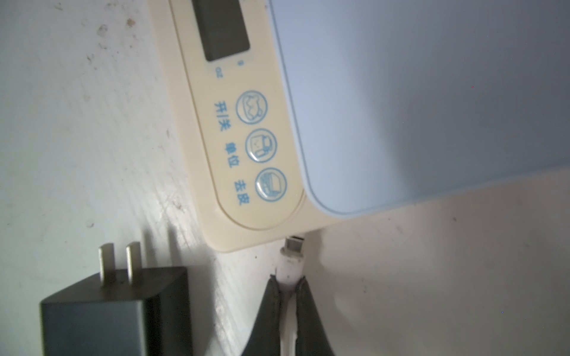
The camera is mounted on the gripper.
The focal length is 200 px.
point [246, 211] vs point [418, 251] closest ... point [246, 211]
farther item, point [312, 75] vs point [385, 344] ... point [385, 344]
point [104, 316] observed depth ... 3.0 in
distance camera to point [208, 80] ... 3.1 in
estimated depth of point [444, 68] ... 2.6 in
Euclidean point [418, 251]–point [312, 75] ... 3.5 in
est. distance point [104, 316] to point [208, 80] ... 3.7 in
